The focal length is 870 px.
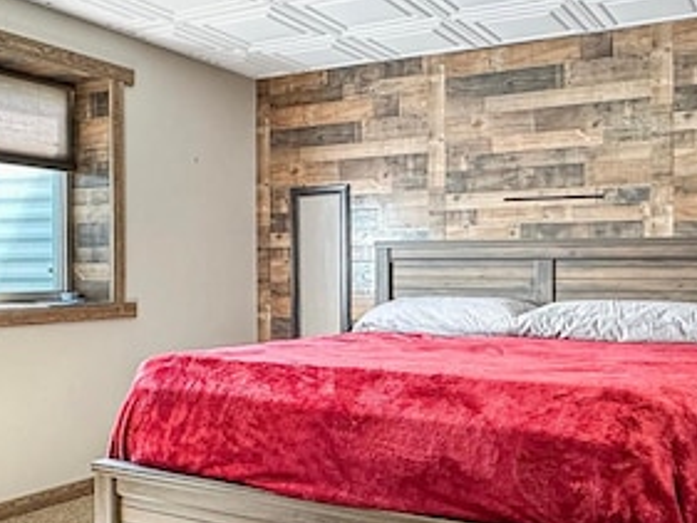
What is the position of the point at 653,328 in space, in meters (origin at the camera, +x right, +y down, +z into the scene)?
(1.39, 0.31, 3.94)

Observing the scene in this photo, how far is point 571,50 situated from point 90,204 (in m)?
2.65

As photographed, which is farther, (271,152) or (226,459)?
(271,152)

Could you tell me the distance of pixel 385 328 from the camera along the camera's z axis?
14.9 ft

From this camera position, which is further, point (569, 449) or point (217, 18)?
point (217, 18)

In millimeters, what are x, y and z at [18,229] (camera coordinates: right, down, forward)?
(-1650, -147, 4447)

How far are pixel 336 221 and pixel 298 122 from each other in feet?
2.24

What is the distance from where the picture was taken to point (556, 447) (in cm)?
220

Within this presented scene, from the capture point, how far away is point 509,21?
4.45 meters

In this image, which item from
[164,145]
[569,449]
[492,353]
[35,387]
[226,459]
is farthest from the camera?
[164,145]

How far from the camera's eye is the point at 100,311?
448 centimetres

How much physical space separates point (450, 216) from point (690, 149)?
1329 mm

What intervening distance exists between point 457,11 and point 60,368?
2582mm

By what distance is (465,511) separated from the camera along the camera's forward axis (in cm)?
230

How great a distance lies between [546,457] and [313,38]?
3163 millimetres

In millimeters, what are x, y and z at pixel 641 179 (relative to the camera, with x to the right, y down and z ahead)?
(1493, -404, 4492)

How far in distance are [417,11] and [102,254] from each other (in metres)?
2.00

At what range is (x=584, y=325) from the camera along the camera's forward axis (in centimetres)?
408

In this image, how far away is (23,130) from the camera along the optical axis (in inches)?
174

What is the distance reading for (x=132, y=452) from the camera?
2973 mm

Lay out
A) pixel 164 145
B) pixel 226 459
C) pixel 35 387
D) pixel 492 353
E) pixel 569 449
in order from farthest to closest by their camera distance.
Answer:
pixel 164 145 → pixel 35 387 → pixel 492 353 → pixel 226 459 → pixel 569 449

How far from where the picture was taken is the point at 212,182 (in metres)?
5.31

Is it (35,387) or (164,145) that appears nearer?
(35,387)
